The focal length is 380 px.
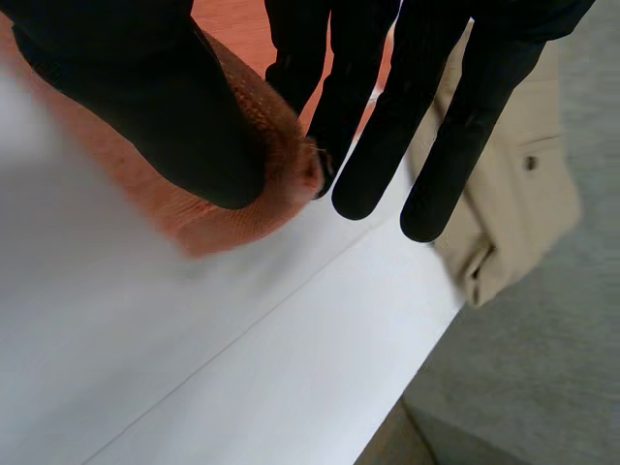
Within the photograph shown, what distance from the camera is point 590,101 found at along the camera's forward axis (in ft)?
1.931

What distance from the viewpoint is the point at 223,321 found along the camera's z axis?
0.713 ft

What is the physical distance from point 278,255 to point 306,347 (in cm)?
6.3

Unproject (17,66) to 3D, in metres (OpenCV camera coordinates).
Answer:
(-0.131, -0.074, 0.171)

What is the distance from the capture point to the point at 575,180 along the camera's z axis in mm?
653

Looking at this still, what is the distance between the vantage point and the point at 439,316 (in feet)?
1.134

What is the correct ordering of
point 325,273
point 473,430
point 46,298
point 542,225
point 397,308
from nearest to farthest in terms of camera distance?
point 46,298 → point 325,273 → point 397,308 → point 542,225 → point 473,430

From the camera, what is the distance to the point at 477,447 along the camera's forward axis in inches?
46.10

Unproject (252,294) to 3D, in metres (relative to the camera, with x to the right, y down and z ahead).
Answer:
(-0.033, 0.039, 0.231)

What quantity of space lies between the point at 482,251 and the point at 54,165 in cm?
32.0

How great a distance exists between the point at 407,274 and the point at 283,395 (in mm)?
149

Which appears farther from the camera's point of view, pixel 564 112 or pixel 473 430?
pixel 473 430

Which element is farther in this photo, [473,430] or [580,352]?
[473,430]

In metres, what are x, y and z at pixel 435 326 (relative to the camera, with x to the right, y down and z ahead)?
(0.115, 0.087, 0.341)

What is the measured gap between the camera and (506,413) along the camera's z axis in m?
1.018

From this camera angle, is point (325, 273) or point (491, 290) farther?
point (491, 290)

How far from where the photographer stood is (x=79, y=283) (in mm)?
177

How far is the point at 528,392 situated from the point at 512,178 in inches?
32.68

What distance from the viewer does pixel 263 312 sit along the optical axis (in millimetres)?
234

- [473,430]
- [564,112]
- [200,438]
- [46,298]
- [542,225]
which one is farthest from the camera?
[473,430]

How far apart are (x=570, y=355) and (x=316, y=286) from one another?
82.0 centimetres

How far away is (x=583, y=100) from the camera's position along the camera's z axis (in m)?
0.594

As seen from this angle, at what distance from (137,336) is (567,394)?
1012mm
